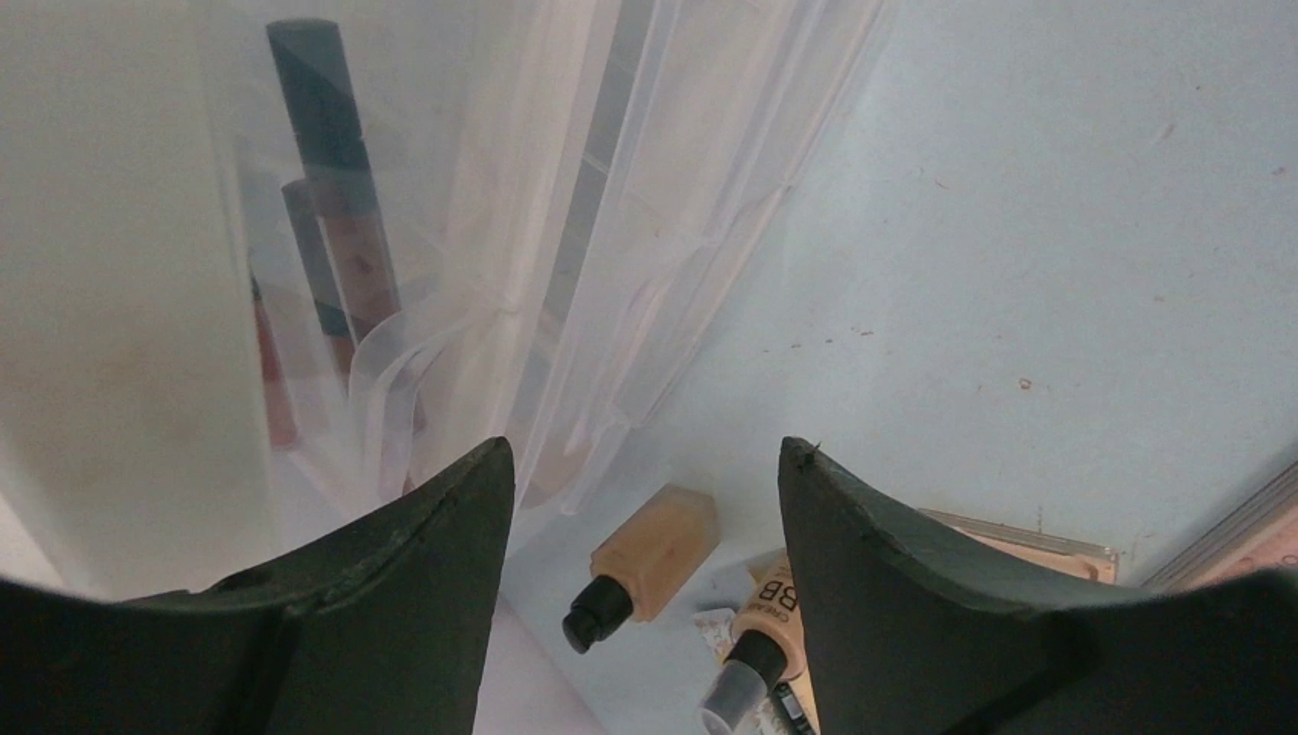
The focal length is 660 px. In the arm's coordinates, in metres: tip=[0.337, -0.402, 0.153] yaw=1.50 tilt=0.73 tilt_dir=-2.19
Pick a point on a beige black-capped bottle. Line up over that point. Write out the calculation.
Beige black-capped bottle: at (649, 559)
Where the gripper would land: (870, 272)
Gap right in the picture ≈ -0.064 m
Gap up in the picture ≈ -0.144 m
Picture right, in the arm's axes = (cos(yaw), sin(yaw)) = (cos(1.50), sin(1.50)) = (0.071, 0.997)
Picture up, in the arm's axes = (-sin(yaw), cos(yaw)) = (-0.997, 0.071)
Move = gap right × picture right + gap up × picture up = -0.064 × (0.071, 0.997) + (-0.144) × (-0.997, 0.071) = (0.139, -0.074) m
Goal = tip + move = (0.337, -0.402) + (0.139, -0.074) = (0.476, -0.476) m
Distance to move = √(0.139² + (-0.074)²) = 0.157 m
Lined up to begin with (within 0.02 m)? 0.157 ≥ 0.02, so no
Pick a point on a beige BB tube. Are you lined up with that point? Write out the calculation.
Beige BB tube: at (767, 620)
Where the gripper would land: (870, 272)
Gap right in the picture ≈ -0.003 m
Gap up in the picture ≈ -0.145 m
Picture right, in the arm's axes = (cos(yaw), sin(yaw)) = (cos(1.50), sin(1.50)) = (0.071, 0.997)
Picture up, in the arm's axes = (-sin(yaw), cos(yaw)) = (-0.997, 0.071)
Move = gap right × picture right + gap up × picture up = -0.003 × (0.071, 0.997) + (-0.145) × (-0.997, 0.071) = (0.144, -0.013) m
Goal = tip + move = (0.337, -0.402) + (0.144, -0.013) = (0.481, -0.415) m
Distance to move = √(0.144² + (-0.013)²) = 0.145 m
Lined up (within 0.02 m)? 0.145 ≥ 0.02, so no
